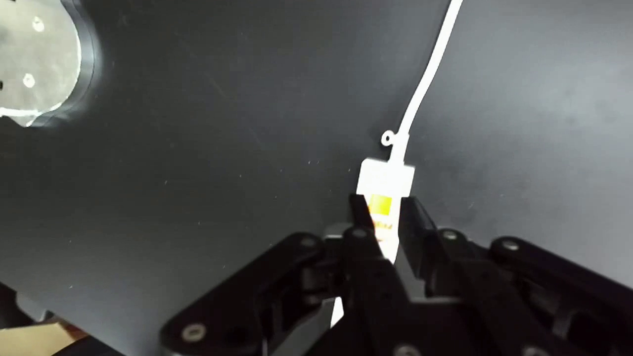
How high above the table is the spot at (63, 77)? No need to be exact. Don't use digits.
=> sixteen millimetres
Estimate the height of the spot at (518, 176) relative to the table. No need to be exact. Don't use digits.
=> zero millimetres
